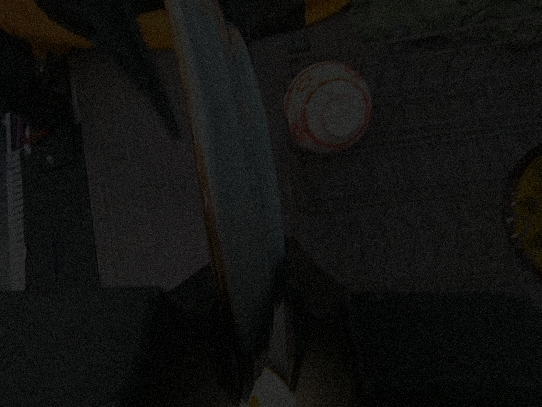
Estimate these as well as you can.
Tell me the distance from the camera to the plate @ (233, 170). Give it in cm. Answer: Approximately 8.1 cm.
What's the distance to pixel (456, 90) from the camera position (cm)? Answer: Approximately 45.3 cm.
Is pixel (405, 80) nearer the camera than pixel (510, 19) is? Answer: No.
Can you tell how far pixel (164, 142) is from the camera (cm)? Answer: Approximately 49.5 cm.
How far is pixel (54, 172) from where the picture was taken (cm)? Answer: Approximately 50.2 cm.
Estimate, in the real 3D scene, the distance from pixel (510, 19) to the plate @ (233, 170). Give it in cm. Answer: Approximately 44.9 cm.
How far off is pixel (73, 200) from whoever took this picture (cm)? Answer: Approximately 48.5 cm.
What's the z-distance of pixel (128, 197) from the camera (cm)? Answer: Approximately 47.6 cm.
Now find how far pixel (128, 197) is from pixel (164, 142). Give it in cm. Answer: Approximately 9.7 cm.
